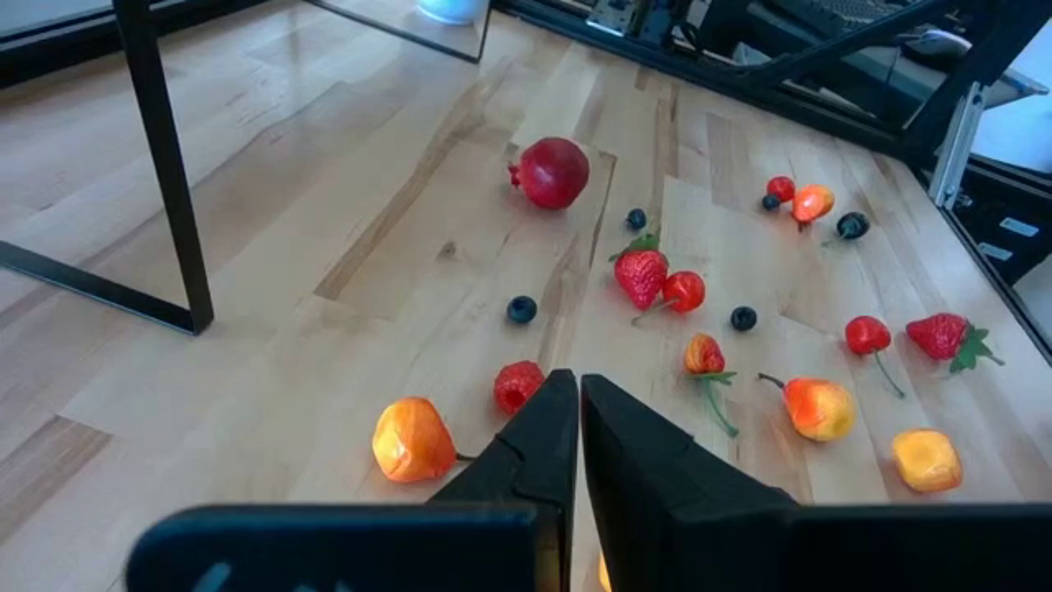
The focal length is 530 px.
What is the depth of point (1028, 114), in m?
0.661
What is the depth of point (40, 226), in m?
0.264
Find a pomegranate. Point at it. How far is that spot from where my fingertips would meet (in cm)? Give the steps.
Where the fingertips would meet: pixel (580, 394), depth ≈ 11.0 cm
Pomegranate: pixel (549, 173), depth ≈ 36.1 cm
Forward = object depth - fingertip depth = 36.1 - 11.0 = 25.1 cm
Right of the fingertips ≈ 0.3 cm
Down from the fingertips ≈ -10.5 cm
Straight-line distance = sqrt(forward^2 + right^2 + down^2) = sqrt(25.1^2 + 0.3^2 + (-10.5)^2) = 27.2 cm
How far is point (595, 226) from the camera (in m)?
0.388
